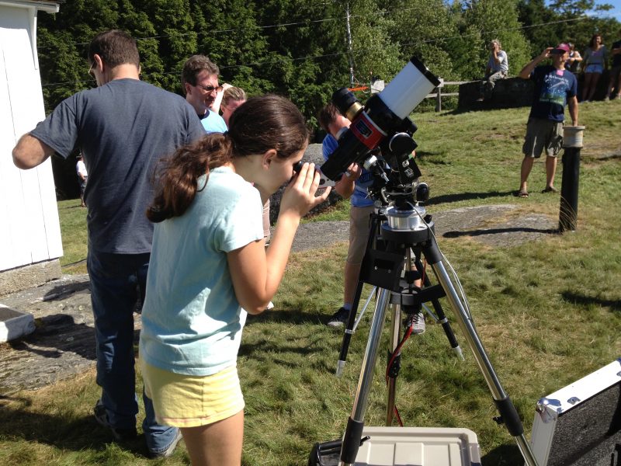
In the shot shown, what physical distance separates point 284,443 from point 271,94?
1.80 m

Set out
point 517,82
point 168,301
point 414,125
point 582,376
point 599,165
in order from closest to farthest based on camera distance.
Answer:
point 168,301, point 414,125, point 582,376, point 599,165, point 517,82

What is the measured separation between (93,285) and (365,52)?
33.2m

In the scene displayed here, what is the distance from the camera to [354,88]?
2.58 m

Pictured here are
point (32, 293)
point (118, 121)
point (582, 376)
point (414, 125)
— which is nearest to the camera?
point (414, 125)

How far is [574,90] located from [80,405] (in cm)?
674

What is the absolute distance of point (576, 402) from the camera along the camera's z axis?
75.1 inches

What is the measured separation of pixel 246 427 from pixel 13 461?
1.13m

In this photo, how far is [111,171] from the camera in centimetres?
253

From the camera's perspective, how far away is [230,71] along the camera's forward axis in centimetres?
2766

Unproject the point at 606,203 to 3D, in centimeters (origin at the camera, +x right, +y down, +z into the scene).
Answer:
(361, -36, 680)

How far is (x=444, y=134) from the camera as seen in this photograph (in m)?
11.9

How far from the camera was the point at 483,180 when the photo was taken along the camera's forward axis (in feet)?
28.1

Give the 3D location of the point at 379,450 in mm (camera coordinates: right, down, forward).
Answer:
(289, 903, 2322)

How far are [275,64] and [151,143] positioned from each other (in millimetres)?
27513

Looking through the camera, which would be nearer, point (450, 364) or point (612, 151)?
point (450, 364)

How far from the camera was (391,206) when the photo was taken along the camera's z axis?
2.06 meters

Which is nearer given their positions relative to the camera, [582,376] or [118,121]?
[118,121]

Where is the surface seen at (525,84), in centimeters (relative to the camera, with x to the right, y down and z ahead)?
(528, -364, 1366)

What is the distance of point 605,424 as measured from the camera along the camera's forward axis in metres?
2.17

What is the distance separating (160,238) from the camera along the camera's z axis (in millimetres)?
1690

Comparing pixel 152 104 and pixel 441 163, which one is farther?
pixel 441 163

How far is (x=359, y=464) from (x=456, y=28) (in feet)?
181
